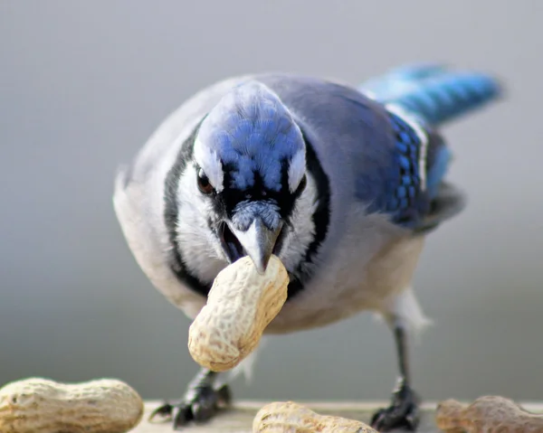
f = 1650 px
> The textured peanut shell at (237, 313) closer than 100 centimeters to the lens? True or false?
true
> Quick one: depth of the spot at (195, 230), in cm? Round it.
Its depth is about 48 centimeters.
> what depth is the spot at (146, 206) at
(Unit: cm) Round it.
The depth is 51 centimeters.
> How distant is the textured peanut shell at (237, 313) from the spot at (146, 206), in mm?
About 86 millimeters apart.
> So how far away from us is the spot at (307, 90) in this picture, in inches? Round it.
Close to 21 inches.
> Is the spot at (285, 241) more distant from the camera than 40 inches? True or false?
false
